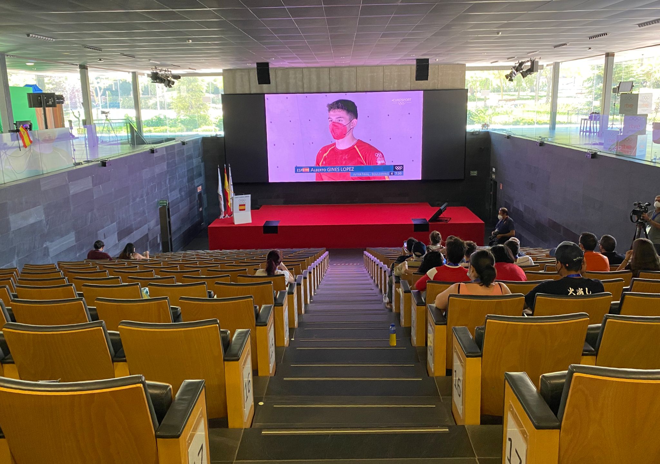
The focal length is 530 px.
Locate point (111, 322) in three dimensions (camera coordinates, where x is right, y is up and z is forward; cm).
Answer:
(-146, -61, 356)

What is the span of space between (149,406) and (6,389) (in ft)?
1.48

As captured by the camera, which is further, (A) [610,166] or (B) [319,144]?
(B) [319,144]

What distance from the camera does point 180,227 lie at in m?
17.0

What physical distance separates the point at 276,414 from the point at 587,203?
979cm

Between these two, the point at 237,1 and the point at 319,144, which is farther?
the point at 319,144

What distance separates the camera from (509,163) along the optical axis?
54.3 ft

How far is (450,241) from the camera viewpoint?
16.6 feet

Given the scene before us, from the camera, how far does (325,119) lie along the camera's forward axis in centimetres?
1788

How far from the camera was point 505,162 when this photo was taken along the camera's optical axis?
16953 mm

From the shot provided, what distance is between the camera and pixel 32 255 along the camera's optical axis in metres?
8.80

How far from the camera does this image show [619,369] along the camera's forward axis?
1.85 m

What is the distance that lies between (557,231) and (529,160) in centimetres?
269

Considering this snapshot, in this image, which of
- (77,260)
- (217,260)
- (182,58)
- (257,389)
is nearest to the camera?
(257,389)

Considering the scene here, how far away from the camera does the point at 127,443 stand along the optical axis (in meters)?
1.86

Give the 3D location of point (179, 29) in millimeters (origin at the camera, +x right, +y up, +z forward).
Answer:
(-2614, 3540, 9281)

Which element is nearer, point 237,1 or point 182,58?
point 237,1

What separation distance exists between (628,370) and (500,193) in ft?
54.4

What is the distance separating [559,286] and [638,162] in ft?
21.6

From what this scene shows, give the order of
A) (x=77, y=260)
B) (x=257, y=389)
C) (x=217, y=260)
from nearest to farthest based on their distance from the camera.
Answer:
(x=257, y=389)
(x=217, y=260)
(x=77, y=260)

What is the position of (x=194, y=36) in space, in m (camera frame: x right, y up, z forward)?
(-2.60, 3.77, 10.23)

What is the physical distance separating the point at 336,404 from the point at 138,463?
1746mm

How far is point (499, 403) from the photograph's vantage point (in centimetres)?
298
